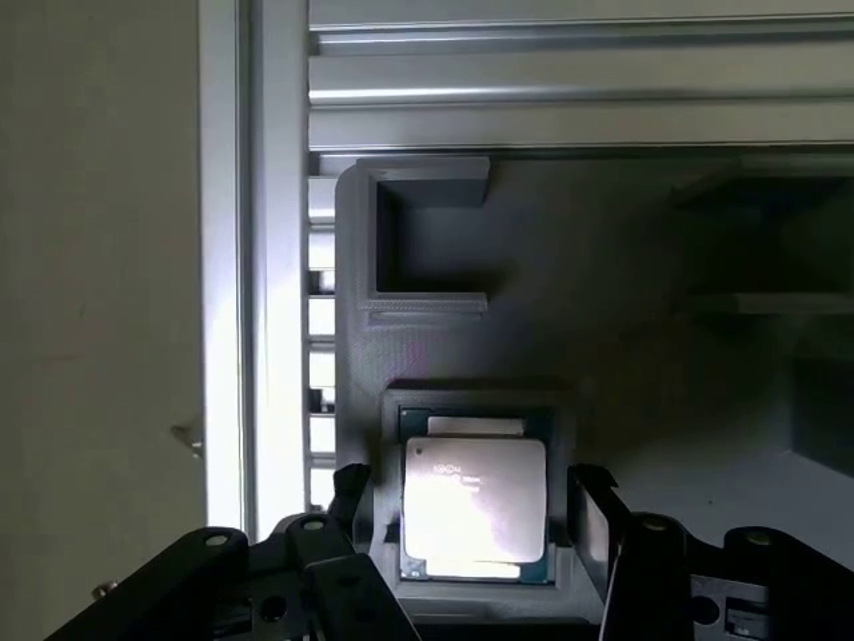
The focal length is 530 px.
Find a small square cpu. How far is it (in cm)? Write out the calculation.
Location: (475, 508)
Opposite edges: (403, 508), (546, 508)
Apparent size = 546 - 403 = 143 px
True size ≈ 4.2 cm
Distance = focal length · true size / apparent size = 530 · 4.2 / 143 = 15.6 cm
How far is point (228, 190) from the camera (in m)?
0.178
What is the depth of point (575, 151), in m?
0.169
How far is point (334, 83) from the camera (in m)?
0.175
